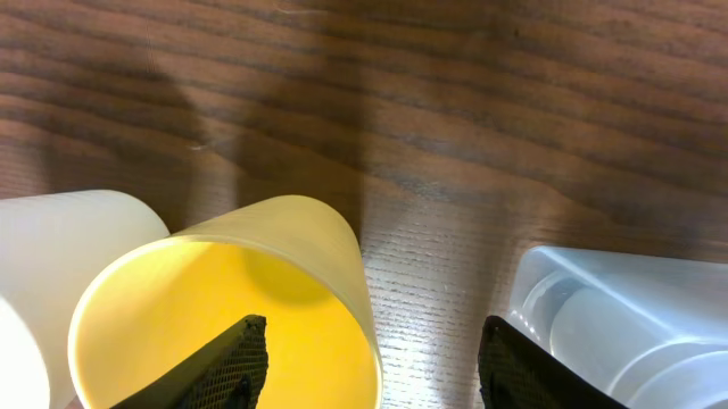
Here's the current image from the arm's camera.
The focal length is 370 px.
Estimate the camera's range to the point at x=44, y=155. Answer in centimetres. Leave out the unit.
16.3

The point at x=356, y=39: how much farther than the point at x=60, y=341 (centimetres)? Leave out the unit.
5.1

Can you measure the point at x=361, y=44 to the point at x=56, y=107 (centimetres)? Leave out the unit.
13.4

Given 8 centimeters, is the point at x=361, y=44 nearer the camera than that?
No.

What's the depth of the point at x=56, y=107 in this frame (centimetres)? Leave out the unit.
15.8

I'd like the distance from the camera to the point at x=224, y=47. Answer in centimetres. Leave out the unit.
15.0

